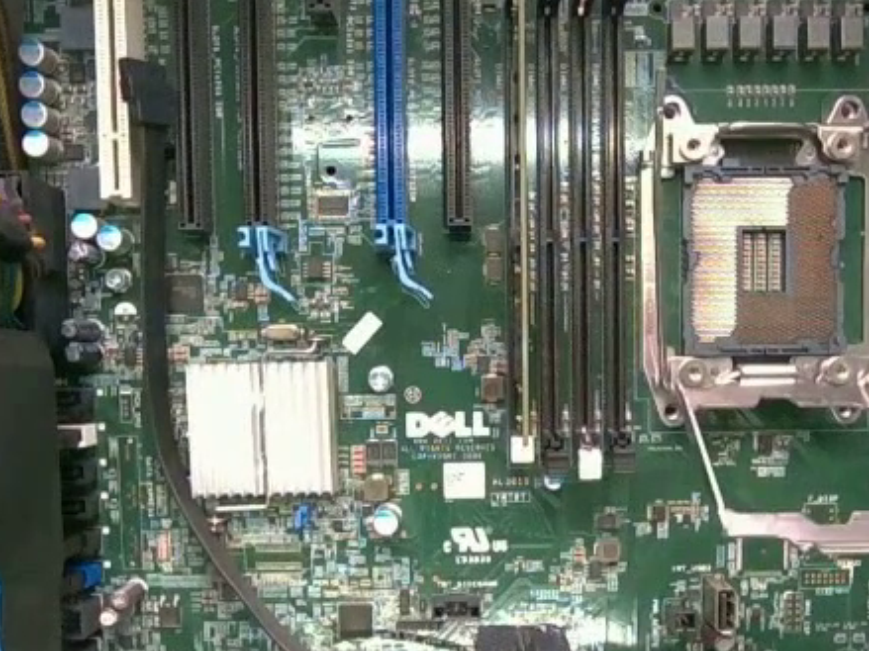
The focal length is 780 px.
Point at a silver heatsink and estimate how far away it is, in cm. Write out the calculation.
Pixel: (258, 414)
Edges: (189, 431), (336, 427)
Span in the image = √((336 − 189)² + (431 − 427)²) = 147 px
Real span ≈ 4.5 cm
Distance from the camera = focal length × real span ÷ span in the image = 780 × 4.5 ÷ 147 = 23.9 cm
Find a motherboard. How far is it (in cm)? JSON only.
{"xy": [580, 313], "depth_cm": 24.4}
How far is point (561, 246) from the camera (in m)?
0.24
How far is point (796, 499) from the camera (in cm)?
25.1
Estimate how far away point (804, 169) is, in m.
0.24
